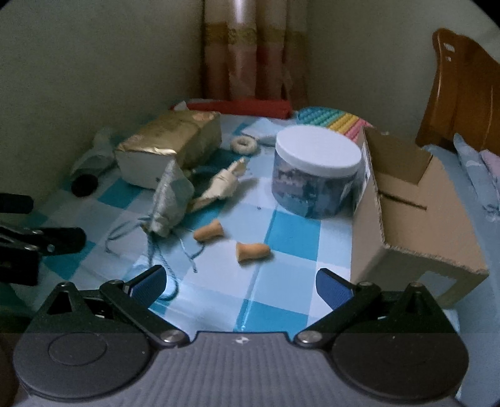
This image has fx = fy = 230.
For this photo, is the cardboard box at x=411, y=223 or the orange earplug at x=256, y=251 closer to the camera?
orange earplug

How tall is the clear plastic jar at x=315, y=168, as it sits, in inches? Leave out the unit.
3

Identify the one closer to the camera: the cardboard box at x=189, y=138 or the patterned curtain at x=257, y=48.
cardboard box

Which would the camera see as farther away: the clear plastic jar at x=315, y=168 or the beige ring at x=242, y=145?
beige ring

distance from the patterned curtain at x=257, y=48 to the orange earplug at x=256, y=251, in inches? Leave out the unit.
23

